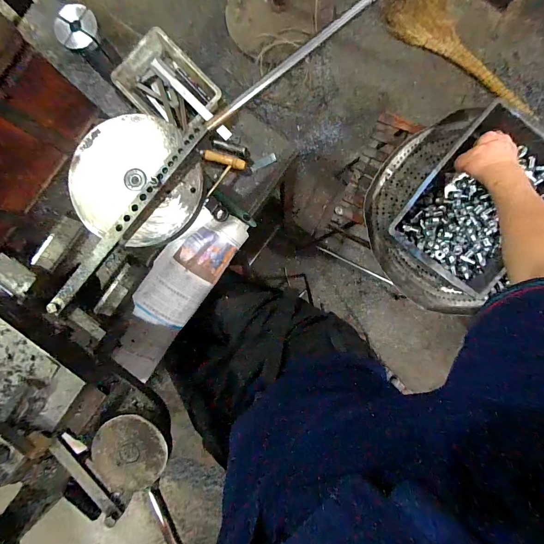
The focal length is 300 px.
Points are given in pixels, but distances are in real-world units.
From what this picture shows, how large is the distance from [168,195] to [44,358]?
0.868 ft

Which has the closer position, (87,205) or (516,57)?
(87,205)

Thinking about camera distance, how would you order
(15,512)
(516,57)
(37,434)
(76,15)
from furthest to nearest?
(516,57) → (15,512) → (76,15) → (37,434)

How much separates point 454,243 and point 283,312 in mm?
340

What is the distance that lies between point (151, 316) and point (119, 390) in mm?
145

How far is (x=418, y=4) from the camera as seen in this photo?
1227 millimetres

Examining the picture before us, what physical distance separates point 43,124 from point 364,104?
1220 mm

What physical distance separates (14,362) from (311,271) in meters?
1.035

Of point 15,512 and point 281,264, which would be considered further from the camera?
point 281,264

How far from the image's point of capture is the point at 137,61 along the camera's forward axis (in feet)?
1.777

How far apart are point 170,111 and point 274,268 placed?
80.5 cm

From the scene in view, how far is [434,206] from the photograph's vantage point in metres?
0.559

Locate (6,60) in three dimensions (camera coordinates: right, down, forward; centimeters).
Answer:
(-38.4, -30.6, 42.9)

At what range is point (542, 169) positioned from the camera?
54.8cm

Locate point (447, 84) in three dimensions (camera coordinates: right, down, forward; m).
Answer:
(0.758, -0.808, 1.279)

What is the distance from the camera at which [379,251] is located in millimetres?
589

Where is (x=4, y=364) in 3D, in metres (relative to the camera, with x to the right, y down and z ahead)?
(-0.339, 0.117, 0.376)

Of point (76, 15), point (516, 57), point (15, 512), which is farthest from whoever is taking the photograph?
point (516, 57)

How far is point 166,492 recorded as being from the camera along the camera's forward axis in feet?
4.116

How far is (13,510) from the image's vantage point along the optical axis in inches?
22.04

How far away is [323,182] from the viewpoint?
1281 mm

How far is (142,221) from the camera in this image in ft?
1.389

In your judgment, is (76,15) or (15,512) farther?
(15,512)
